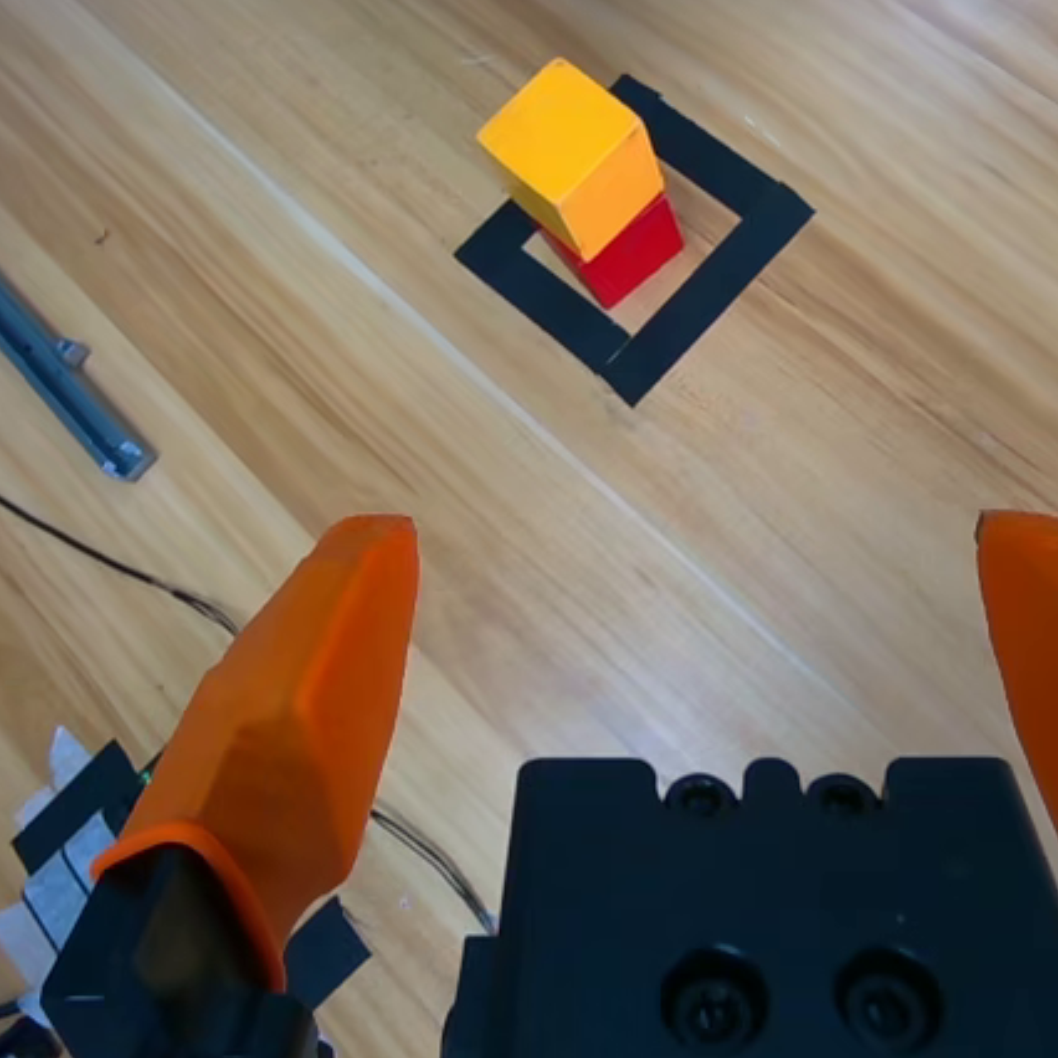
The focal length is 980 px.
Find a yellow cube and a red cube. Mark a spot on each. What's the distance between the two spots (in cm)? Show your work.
Yellow cube: pixel (574, 155), depth: about 29.8 cm
Red cube: pixel (651, 237), depth: about 35.1 cm
Offset across the image: about 2.6 cm
Depth offset = 35.1 - 29.8 = 5.3 cm
Total distance = sqrt(offset across the image^2 + depth offset^2) = sqrt(2.6^2 + 5.3^2) = 5.9 cm
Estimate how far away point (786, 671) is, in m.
0.332
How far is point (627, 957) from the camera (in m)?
0.069
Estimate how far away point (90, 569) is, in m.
0.389
